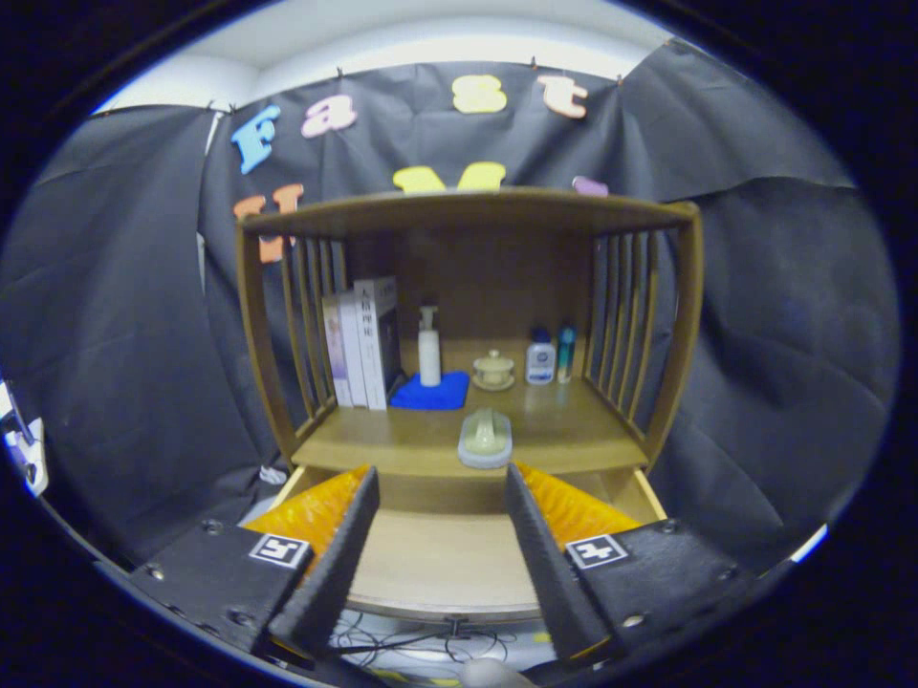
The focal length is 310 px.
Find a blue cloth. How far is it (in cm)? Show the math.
Pixel: (416, 397)
Opposite edges: (398, 390), (467, 390)
Apparent span = 467 − 398 = 69 px
True span ≈ 13.8 cm
Depth = focal length × true span ÷ apparent span = 310 × 13.8 ÷ 69 = 62.0 cm
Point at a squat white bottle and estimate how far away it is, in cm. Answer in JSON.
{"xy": [539, 354], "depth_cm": 62.5}
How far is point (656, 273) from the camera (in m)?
0.360
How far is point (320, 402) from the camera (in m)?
0.534
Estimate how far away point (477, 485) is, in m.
0.496
